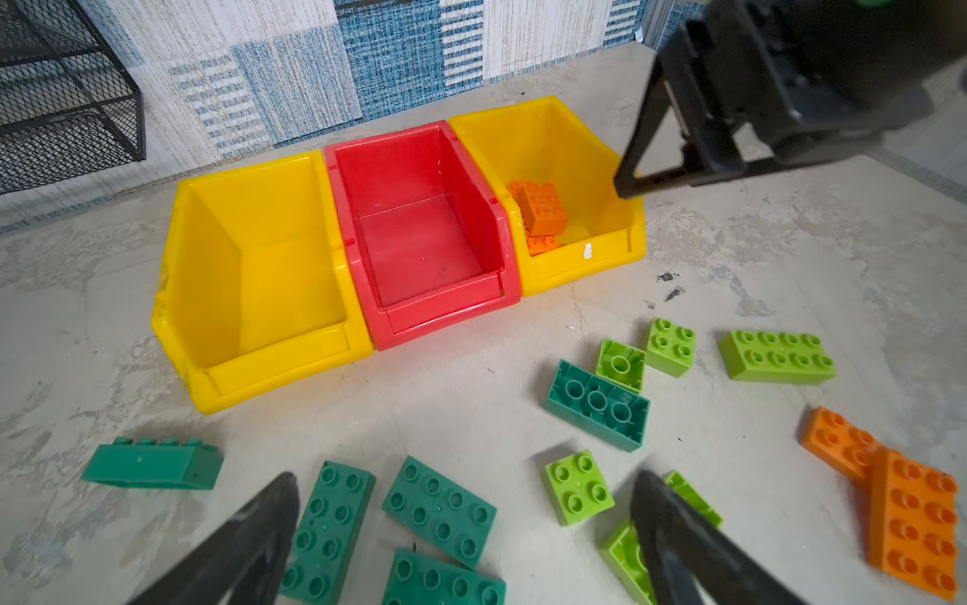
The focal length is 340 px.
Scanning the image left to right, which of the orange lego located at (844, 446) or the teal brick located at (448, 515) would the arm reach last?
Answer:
the orange lego
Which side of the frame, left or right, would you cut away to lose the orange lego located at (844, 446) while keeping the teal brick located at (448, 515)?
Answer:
right
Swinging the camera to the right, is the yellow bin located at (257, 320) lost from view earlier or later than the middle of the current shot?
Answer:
earlier
